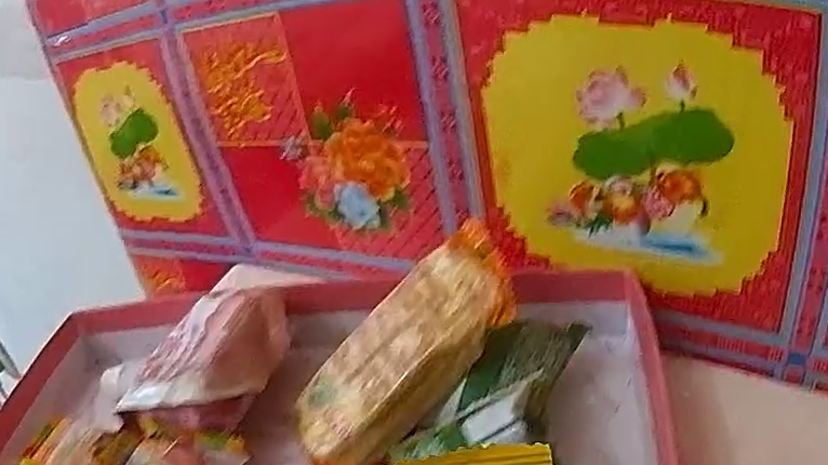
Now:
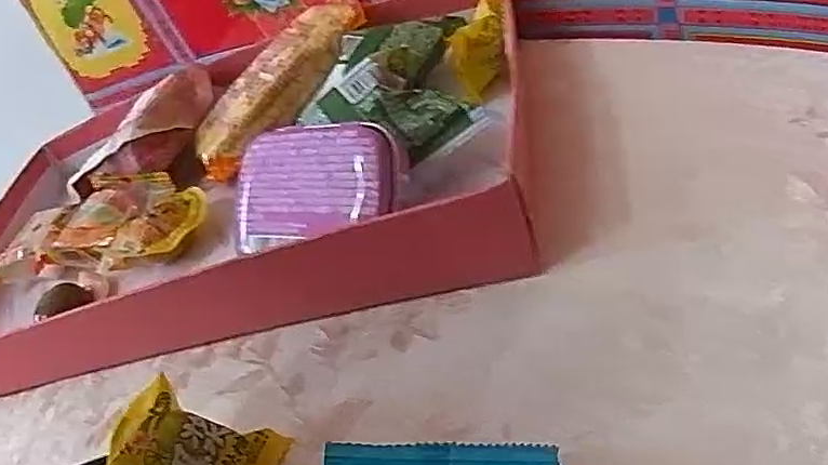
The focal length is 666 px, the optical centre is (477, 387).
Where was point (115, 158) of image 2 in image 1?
[174, 411]
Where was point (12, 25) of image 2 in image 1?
[51, 125]
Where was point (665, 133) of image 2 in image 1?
out of view
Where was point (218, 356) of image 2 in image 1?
out of view
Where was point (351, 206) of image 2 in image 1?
out of view
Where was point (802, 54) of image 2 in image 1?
out of view
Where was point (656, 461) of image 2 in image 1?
out of view
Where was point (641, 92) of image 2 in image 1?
out of view
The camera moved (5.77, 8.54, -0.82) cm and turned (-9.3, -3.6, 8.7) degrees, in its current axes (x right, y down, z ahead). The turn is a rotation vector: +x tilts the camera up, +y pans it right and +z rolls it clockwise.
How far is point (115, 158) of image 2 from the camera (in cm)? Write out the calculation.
Same point in image 1: (174, 411)
Lens distortion: too large to triangulate
Estimated depth ≈ 24.8 cm
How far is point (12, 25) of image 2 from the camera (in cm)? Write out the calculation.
Same point in image 1: (51, 125)
Lens distortion: too large to triangulate
Estimated depth ≈ 37.2 cm
